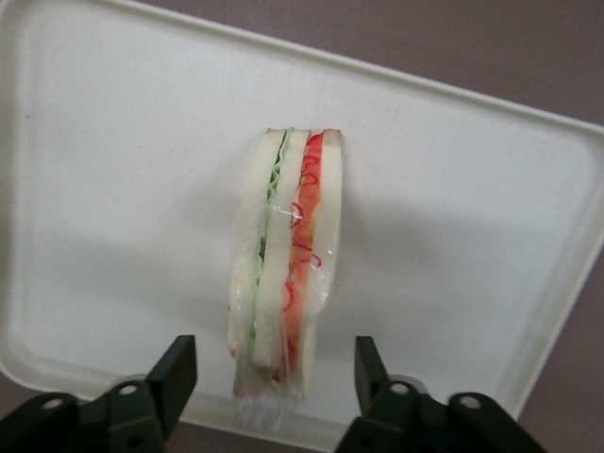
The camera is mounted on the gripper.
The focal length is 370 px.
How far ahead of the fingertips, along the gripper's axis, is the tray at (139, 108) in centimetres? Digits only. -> 8.1
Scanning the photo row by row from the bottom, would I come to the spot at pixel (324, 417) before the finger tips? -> yes
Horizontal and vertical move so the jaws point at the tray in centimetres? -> 8.9 left, 11.6 up
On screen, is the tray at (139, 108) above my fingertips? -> yes
